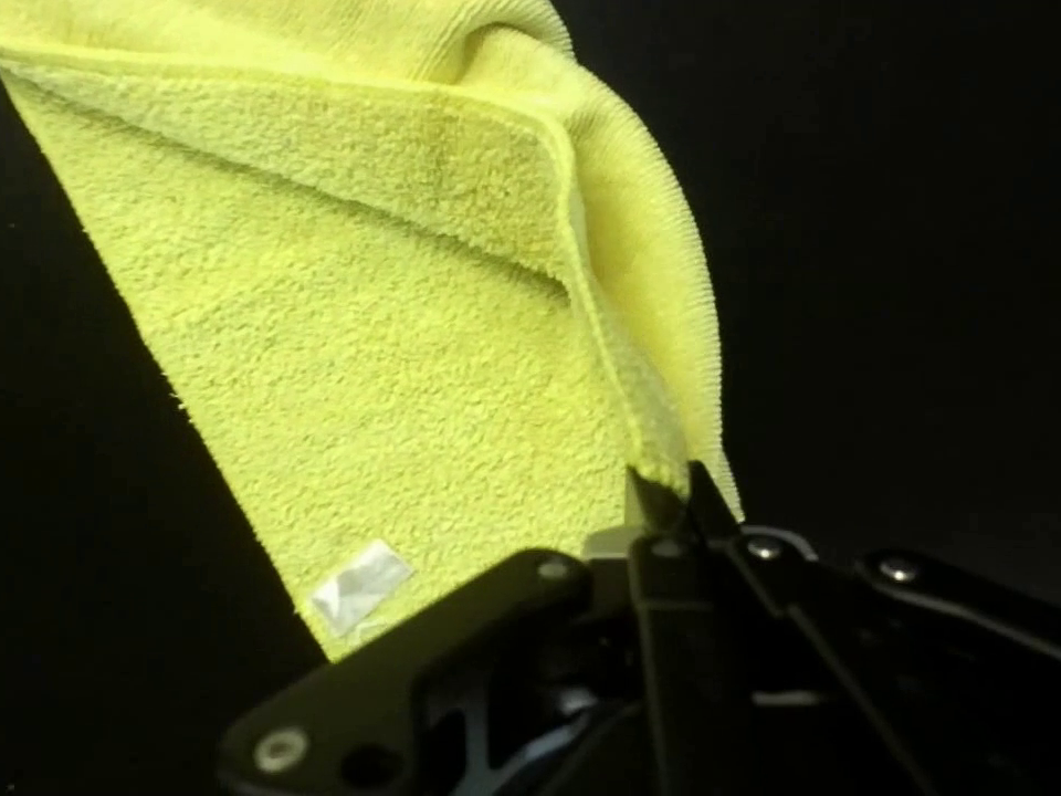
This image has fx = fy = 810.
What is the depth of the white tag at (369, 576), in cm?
28.9
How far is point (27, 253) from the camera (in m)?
0.266
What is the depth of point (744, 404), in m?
0.273
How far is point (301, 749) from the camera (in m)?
0.086
